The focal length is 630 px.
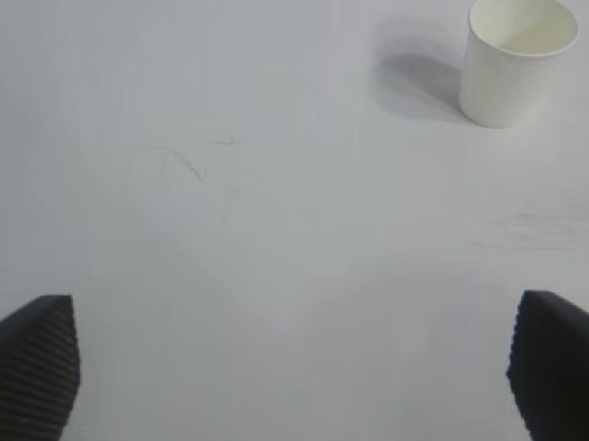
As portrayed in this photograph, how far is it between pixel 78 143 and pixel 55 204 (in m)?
0.06

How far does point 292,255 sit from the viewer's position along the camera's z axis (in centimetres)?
42.3

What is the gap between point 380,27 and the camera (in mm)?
558

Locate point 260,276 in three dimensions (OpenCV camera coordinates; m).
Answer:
(-0.022, 0.037, 0.414)

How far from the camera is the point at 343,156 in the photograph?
47.2 cm

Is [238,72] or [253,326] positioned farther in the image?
[238,72]

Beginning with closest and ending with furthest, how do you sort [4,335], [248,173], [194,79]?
1. [4,335]
2. [248,173]
3. [194,79]

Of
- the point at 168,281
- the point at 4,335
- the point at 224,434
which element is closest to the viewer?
the point at 4,335

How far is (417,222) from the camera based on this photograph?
43.7 cm

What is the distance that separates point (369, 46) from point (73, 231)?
0.957ft

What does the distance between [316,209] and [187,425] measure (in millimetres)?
166

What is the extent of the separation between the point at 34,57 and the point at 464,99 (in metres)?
0.36

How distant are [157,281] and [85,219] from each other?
74 millimetres

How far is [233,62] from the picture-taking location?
20.91 inches

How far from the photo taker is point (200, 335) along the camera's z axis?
0.39 metres

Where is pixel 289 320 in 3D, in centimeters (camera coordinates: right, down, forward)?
(-0.3, 6.2, 39.7)

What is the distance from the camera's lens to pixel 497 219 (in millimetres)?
439

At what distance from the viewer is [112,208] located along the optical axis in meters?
0.44

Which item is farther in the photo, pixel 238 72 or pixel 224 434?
pixel 238 72

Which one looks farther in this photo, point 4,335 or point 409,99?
point 409,99

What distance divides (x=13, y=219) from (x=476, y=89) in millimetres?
345

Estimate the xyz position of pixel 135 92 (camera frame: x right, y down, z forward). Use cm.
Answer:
(-13.0, -10.4, 51.1)

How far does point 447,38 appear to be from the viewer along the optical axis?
0.55 metres
